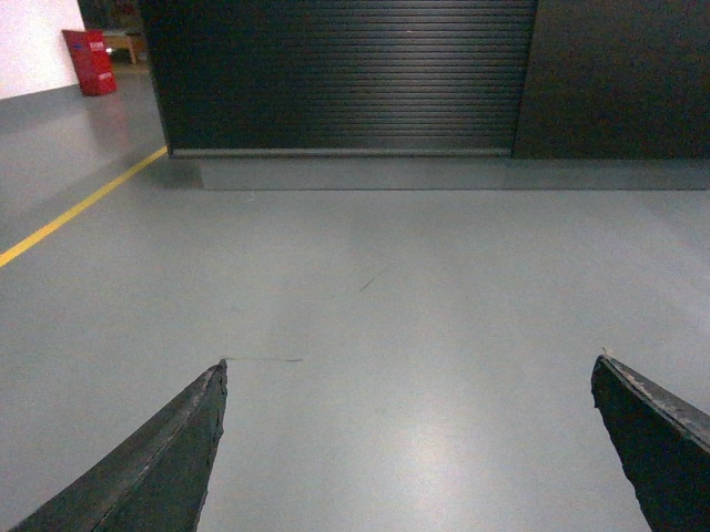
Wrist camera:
> Distance of point (385, 503) from the lens (centimetres)? Round it. Write numbers in words.
seventy-one centimetres
> dist point (690, 470) to point (152, 493) (centimetres)? Round it. Write numbers in words.
nine centimetres
> Given point (356, 93) and point (203, 470), return the one farther from the camera.
point (356, 93)
> How far back from the lens is point (152, 493) (centimetres)? Round it. Write numbers in words.
seven centimetres
> Tell me the distance from the viewpoint to point (690, 470). I need it in centimetres. Round it. Write numbers in words.
seven centimetres
> Which is at less depth: point (176, 503) or point (435, 454)?
point (176, 503)
